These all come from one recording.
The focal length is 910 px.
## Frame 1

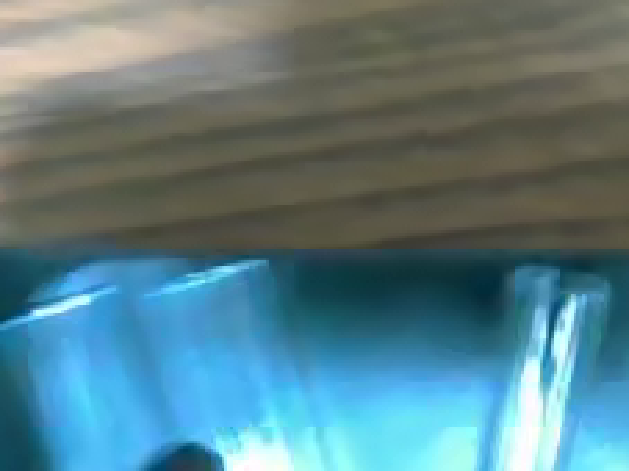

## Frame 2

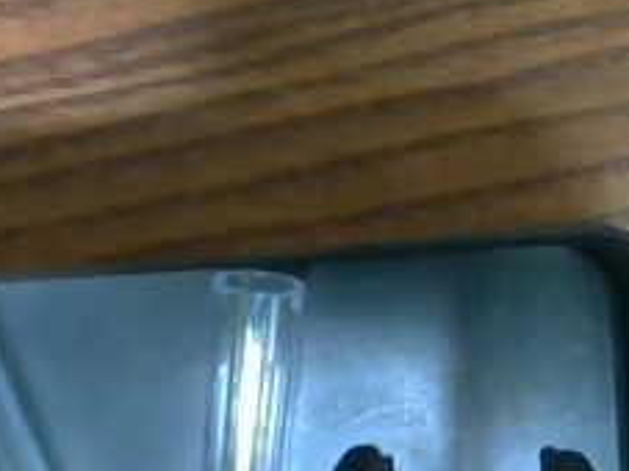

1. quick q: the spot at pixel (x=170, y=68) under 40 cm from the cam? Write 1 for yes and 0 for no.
1
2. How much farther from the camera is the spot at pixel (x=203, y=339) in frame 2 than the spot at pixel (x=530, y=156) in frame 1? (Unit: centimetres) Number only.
2.6
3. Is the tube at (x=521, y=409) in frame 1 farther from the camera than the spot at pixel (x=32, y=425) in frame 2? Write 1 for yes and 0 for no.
0
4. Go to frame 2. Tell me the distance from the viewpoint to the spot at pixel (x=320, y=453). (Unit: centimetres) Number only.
18.3
